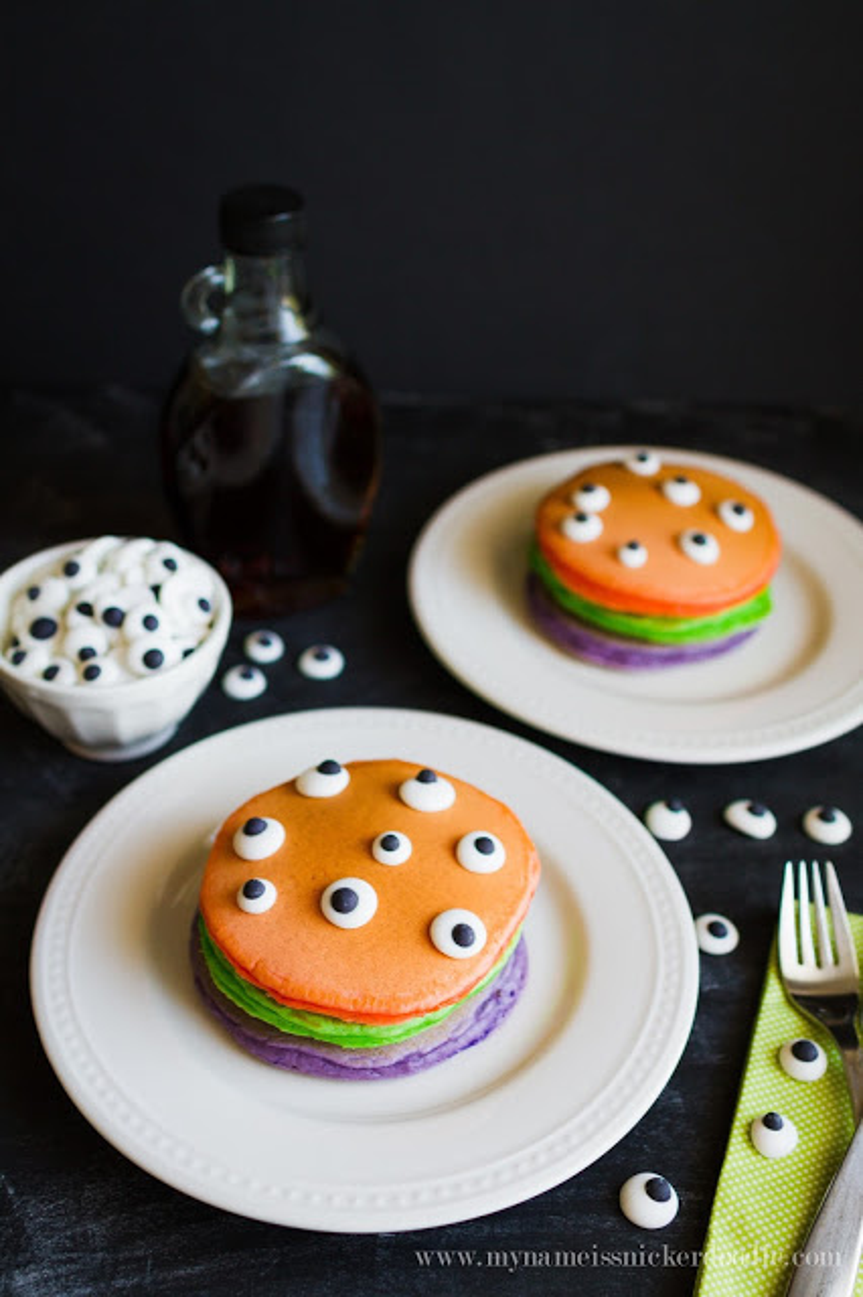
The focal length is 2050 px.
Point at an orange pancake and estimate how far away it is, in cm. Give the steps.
Position in the image: (404, 894)
Edges: (205, 919), (537, 874)
Apparent span = √((537 − 205)² + (919 − 874)²) = 335 px
Physical span ≈ 11.2 cm
Distance from the camera = focal length × physical span / apparent span = 2050 × 11.2 / 335 = 68.5 cm
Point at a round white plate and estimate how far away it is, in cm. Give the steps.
Position in the image: (365, 1127)
Edges: (37, 994), (693, 1000)
Apparent span = √((693 − 37)² + (1000 − 994)²) = 656 px
Physical span ≈ 22.3 cm
Distance from the camera = focal length × physical span / apparent span = 2050 × 22.3 / 656 = 69.7 cm
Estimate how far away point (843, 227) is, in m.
1.024
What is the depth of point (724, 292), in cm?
105.1
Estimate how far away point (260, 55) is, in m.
0.959
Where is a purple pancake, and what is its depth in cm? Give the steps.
Position in the image: (377, 1056)
Edges: (231, 1032), (503, 1020)
Apparent span = √((503 − 231)² + (1032 − 1020)²) = 272 px
Physical span ≈ 9.1 cm
Distance from the camera = focal length × physical span / apparent span = 2050 × 9.1 / 272 = 68.6 cm
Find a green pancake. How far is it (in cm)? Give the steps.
Position in the image: (321, 1020)
Edges: (215, 983), (462, 1004)
Apparent span = √((462 − 215)² + (1004 − 983)²) = 248 px
Physical span ≈ 8.1 cm
Distance from the camera = focal length × physical span / apparent span = 2050 × 8.1 / 248 = 67.0 cm
